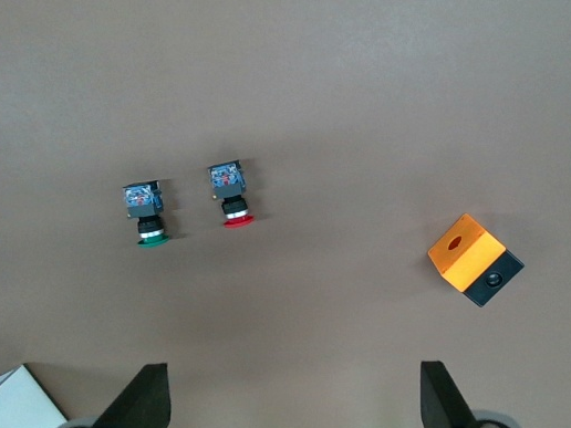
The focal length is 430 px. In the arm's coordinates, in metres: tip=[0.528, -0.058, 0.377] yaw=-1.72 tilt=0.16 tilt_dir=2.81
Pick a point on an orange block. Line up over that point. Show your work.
Orange block: at (467, 250)
Going straight down, the gripper lands at: (320, 179)
Offset right in the picture ≈ 0.167 m
Offset up in the picture ≈ -0.069 m
Picture right, in the arm's axes = (cos(yaw), sin(yaw)) = (cos(-1.72), sin(-1.72)) = (-0.149, -0.989)
Picture up, in the arm's axes = (-sin(yaw), cos(yaw)) = (0.989, -0.149)
Move = offset right × picture right + offset up × picture up = 0.167 × (-0.149, -0.989) + (-0.069) × (0.989, -0.149) = (-0.093, -0.155) m
Target = tip + move = (0.528, -0.058) + (-0.093, -0.155) = (0.435, -0.213) m
Distance to move = √((-0.093)² + (-0.155)²) = 0.181 m
Lined up to begin with (within 0.02 m)? 0.181 ≥ 0.02, so no
